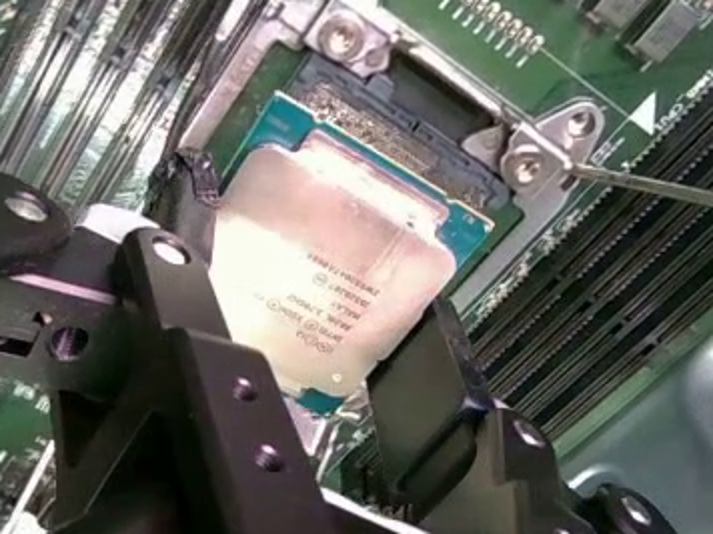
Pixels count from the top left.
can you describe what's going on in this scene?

a black gripper is around a processor with a shiny metal top, right at a socket on a green circuit board. the socket has a metal frame with a thin metal lever, and there are rows of long dark slots off to the right.

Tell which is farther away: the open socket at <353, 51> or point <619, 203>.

point <619, 203>

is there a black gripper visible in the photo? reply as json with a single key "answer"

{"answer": "yes"}

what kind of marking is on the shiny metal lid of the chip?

it has several lines of small printed text, which look upside down from this angle.

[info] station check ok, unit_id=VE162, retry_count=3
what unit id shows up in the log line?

the unit id in the log line is VE162.

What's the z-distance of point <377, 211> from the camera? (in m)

0.147 m

